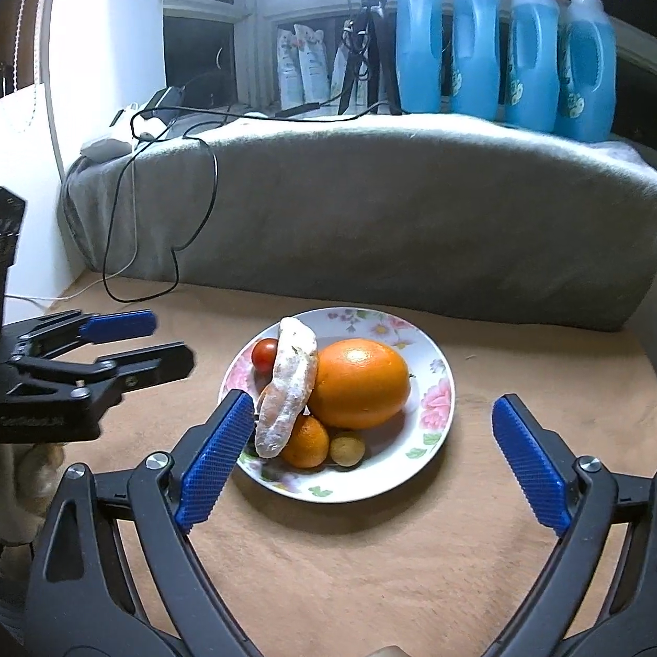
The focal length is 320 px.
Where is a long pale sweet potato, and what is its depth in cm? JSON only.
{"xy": [290, 391], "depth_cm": 18.1}
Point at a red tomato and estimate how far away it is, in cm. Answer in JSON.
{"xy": [265, 355], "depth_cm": 23.8}
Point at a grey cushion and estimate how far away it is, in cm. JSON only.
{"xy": [369, 213], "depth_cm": 28.1}
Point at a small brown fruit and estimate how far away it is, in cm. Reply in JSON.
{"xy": [348, 449], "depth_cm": 19.3}
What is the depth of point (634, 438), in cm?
18.8
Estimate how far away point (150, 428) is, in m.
0.22
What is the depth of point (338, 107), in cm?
36.4
